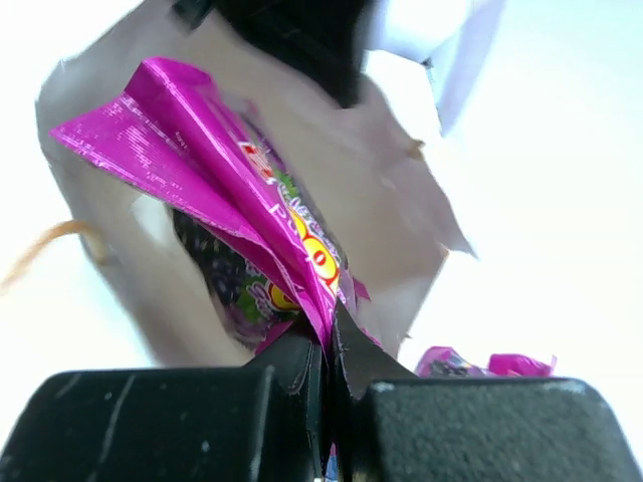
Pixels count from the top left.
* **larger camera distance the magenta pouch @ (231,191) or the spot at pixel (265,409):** the magenta pouch @ (231,191)
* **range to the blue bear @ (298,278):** no blue bear visible
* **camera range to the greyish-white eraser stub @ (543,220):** not found
